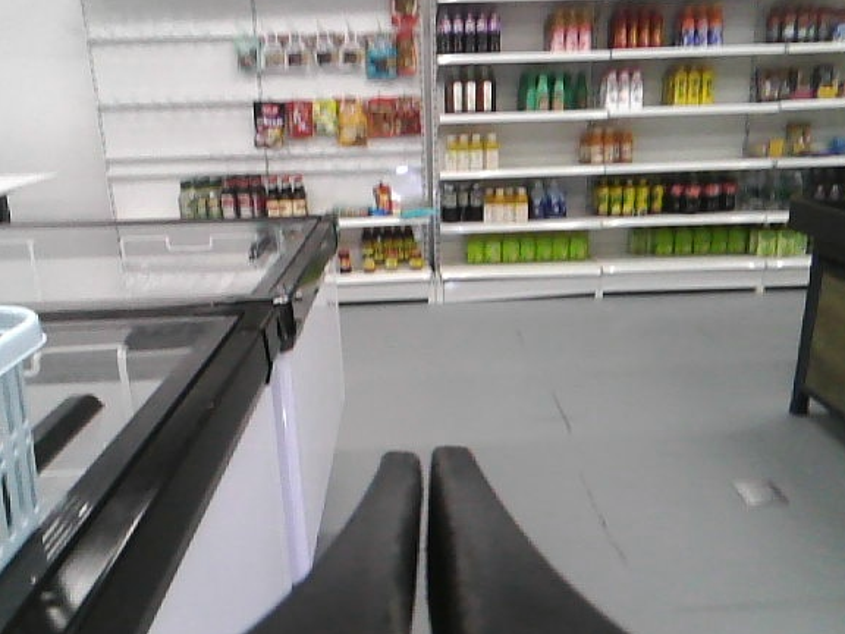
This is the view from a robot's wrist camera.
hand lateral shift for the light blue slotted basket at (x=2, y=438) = left 9.8 in
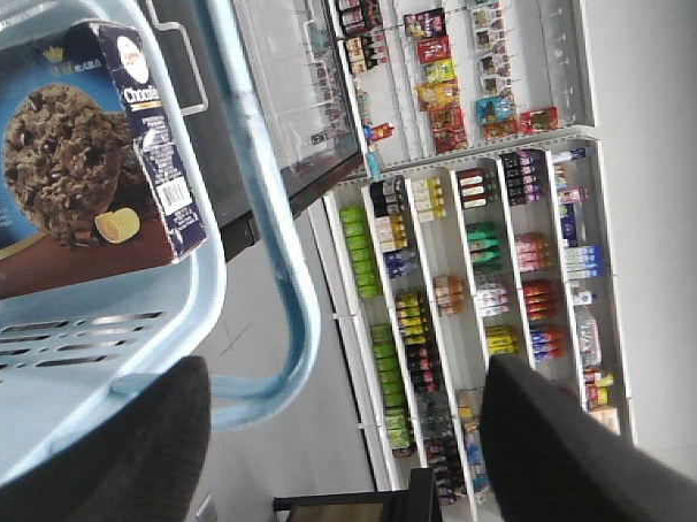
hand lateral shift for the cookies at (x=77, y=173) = left 5.2 in
